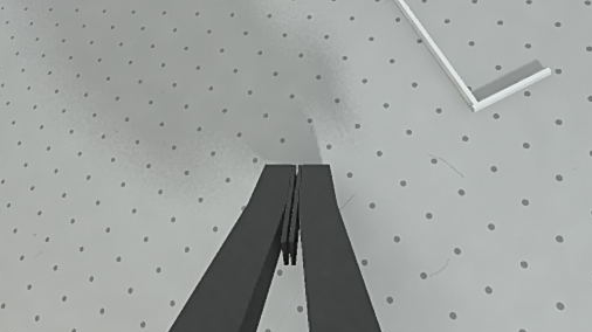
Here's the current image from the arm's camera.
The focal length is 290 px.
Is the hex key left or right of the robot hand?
right
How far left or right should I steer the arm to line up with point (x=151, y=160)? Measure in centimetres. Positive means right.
-6.7
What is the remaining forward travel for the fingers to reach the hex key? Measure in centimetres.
3.0
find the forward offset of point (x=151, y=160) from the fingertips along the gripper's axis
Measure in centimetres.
2.0
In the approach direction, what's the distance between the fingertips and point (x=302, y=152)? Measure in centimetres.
1.4
